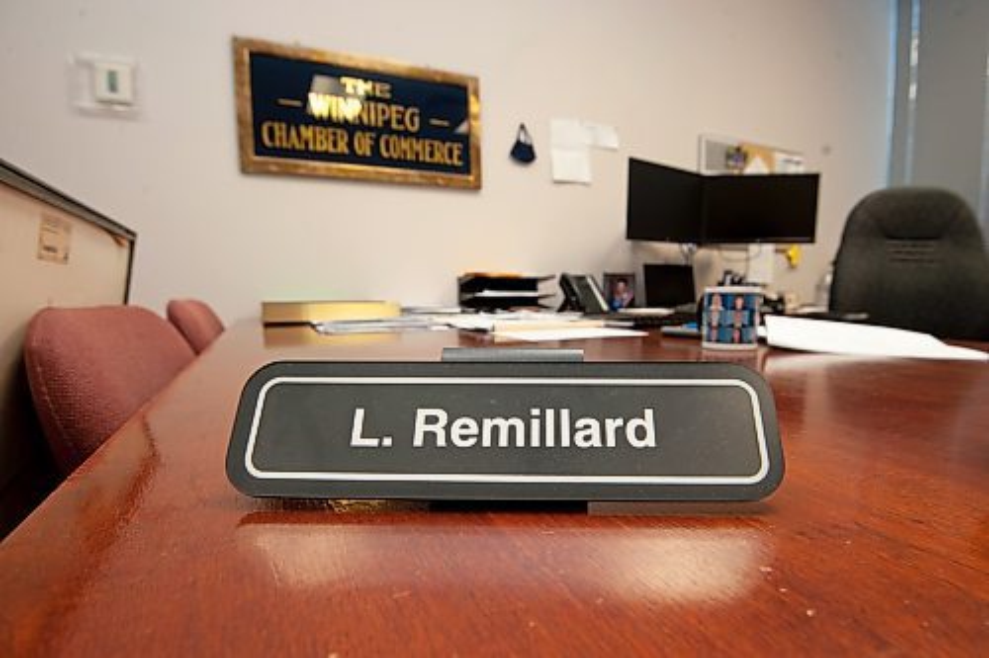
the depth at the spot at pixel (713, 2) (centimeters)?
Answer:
around 296.5 centimeters
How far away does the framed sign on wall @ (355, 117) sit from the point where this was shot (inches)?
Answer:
around 85.6 inches
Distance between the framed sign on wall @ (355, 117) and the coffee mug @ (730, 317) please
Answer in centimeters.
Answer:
around 148.3 centimeters
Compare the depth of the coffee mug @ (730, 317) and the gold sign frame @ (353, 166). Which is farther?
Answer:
the gold sign frame
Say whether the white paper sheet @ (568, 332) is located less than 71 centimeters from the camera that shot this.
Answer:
no
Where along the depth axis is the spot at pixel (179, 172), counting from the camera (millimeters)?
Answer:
around 1960 millimeters
